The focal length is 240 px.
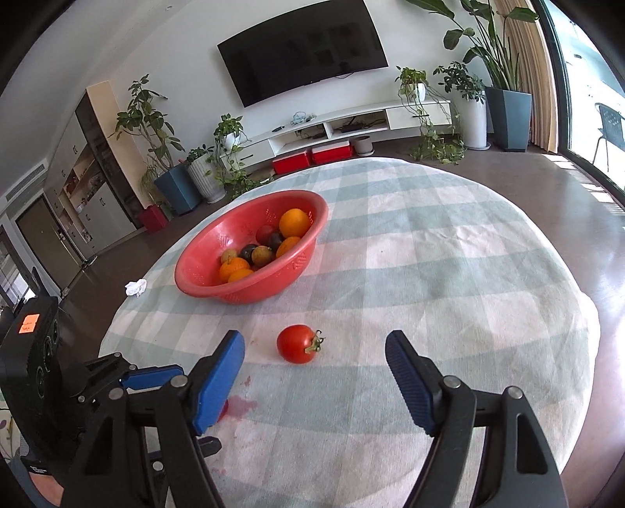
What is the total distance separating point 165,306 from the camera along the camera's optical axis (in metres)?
0.31

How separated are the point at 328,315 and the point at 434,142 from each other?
1.85m

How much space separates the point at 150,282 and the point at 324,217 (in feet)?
1.22

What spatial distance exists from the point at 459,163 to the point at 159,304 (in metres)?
1.84

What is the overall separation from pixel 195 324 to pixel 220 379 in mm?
213

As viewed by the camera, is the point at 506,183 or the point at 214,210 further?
the point at 214,210

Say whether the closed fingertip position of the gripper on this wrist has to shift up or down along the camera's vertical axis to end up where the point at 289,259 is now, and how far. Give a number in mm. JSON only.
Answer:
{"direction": "up", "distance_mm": 46}

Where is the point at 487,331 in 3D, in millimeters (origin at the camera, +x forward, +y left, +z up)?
(145, -134, -47)

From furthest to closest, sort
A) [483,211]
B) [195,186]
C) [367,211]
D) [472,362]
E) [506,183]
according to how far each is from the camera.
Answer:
[195,186] > [506,183] > [367,211] > [483,211] > [472,362]

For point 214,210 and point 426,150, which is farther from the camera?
point 214,210

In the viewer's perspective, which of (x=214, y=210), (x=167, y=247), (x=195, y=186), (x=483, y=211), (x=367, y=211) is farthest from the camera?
(x=195, y=186)

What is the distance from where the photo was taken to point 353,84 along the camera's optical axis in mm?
1596

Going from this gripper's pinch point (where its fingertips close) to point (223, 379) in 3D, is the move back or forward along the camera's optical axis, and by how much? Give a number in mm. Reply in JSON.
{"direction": "back", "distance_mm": 45}

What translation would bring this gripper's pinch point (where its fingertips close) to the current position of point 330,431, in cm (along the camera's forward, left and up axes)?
(0.9, -1.1, -7.4)

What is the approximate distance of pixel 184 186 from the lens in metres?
2.17

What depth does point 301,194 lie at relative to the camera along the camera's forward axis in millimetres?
299

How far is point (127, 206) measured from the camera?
2496 mm

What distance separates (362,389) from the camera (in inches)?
6.11

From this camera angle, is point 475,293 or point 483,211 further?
point 483,211

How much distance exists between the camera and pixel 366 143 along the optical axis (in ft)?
5.91

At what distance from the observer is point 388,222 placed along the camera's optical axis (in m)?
0.29

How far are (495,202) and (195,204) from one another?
8.846 feet

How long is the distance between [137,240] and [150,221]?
551 mm

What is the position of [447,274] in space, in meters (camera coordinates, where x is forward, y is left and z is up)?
(0.200, -0.125, -0.003)

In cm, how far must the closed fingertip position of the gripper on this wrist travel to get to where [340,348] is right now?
6.6

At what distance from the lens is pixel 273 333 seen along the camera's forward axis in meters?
0.22

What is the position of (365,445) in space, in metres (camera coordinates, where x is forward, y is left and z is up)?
(0.124, -0.034, -0.114)
